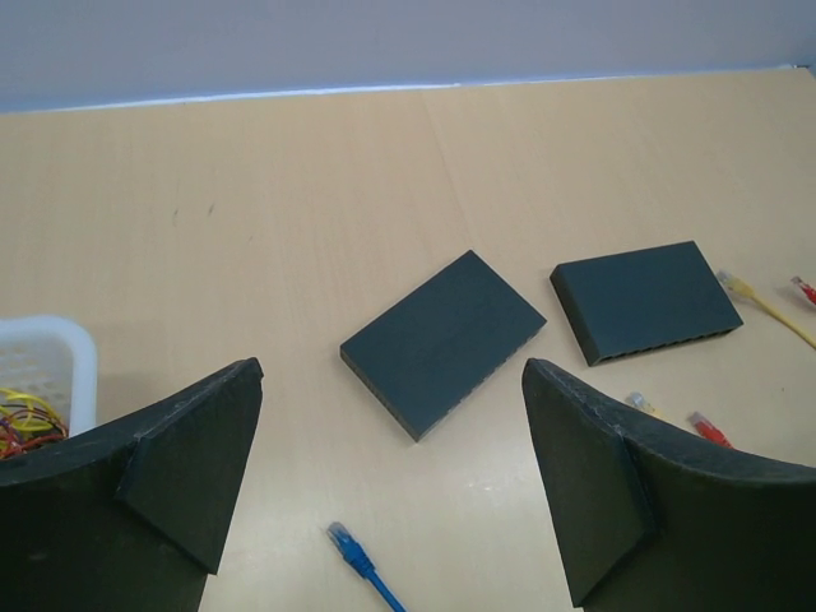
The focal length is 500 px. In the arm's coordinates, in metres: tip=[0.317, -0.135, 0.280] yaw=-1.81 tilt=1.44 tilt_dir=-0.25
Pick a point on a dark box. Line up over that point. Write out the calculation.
Dark box: pixel (633, 302)
Spot straight below the gripper: (366, 516)
Gap right in the image ≈ 0.241 m
Gap up in the image ≈ 0.189 m
Image right, in the arm's axes = (cos(yaw), sin(yaw)) = (cos(-1.81), sin(-1.81)) = (-0.237, -0.972)
Image up, in the arm's axes = (-sin(yaw), cos(yaw)) = (0.972, -0.237)
Move = gap right * image right + gap up * image up = 0.241 * (-0.237, -0.972) + 0.189 * (0.972, -0.237) = (0.127, -0.279) m
New position = tip + move = (0.317, -0.135) + (0.127, -0.279) = (0.444, -0.414) m
Distance to move = sqrt(0.127^2 + (-0.279)^2) = 0.307 m
Lined up already (within 0.02 m)? 0.307 >= 0.02, so no
